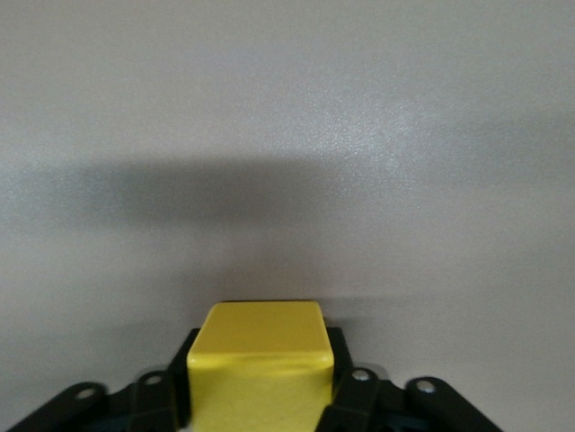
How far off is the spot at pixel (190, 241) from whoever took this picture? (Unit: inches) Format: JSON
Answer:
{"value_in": 6}
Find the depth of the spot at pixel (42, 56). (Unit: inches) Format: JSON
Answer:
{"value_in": 6}
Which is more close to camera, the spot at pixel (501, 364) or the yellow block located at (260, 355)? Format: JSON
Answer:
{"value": "yellow block located at (260, 355)"}
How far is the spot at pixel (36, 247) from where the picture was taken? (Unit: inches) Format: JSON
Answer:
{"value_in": 6}
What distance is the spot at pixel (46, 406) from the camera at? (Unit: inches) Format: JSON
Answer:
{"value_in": 4}
